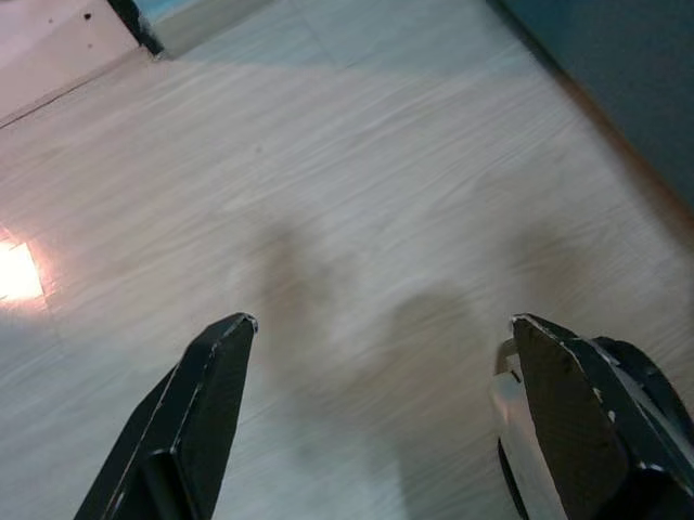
pixel (18, 275) compared to pixel (369, 384), nearer:
Pixel (369, 384)
pixel (286, 320) compared to pixel (37, 173), nearer:
Pixel (286, 320)
dist pixel (37, 173) to pixel (114, 373):
33.4 centimeters
pixel (345, 131) distance from pixel (18, 275):
48.6 centimeters
